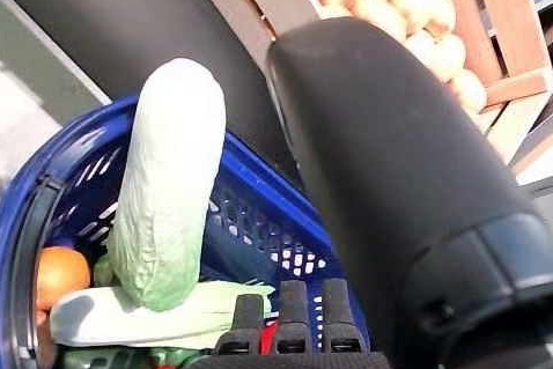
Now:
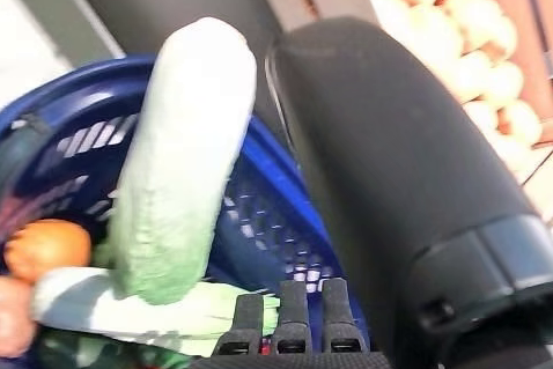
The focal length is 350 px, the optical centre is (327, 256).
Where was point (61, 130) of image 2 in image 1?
[67, 178]
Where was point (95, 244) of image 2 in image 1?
[93, 264]
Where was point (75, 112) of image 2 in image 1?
[76, 161]
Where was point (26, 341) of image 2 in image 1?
[50, 361]
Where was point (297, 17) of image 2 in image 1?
[251, 31]
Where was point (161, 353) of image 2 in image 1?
[170, 352]
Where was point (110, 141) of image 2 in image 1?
[98, 172]
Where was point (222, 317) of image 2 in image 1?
[225, 311]
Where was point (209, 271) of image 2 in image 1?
[202, 270]
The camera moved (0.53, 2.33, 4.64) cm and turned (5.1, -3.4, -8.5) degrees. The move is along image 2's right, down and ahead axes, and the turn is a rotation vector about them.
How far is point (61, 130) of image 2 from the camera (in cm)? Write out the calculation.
Match in image 1: (67, 178)
Lens distortion: small
Without the rotation = (67, 178) rotated by (-5.1, 3.4, 8.5) degrees = (114, 179)
Disparity in x = 114 - 61 = 53 px
Pixels from centre = 114 - 327 = -213 px
Depth = (focal length · move right - pixels from centre · move ahead) / disparity = (350 · 0.53 - (-213) · 4.64) / 53 = (185.5 - (-988.32)) / 53 = 1173.82 / 53 = 22.1 cm
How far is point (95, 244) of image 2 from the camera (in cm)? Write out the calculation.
Match in image 1: (93, 264)
Lens distortion: small
Without the rotation = (93, 264) rotated by (-5.1, 3.4, 8.5) degrees = (121, 262)
Disparity in x = 121 - 95 = 26 px
Pixels from centre = 121 - 327 = -206 px
Depth = (focal length · move right - pixels from centre · move ahead) / disparity = (350 · 0.53 - (-206) · 4.64) / 26 = (185.5 - (-955.84)) / 26 = 1141.34 / 26 = 43.9 cm
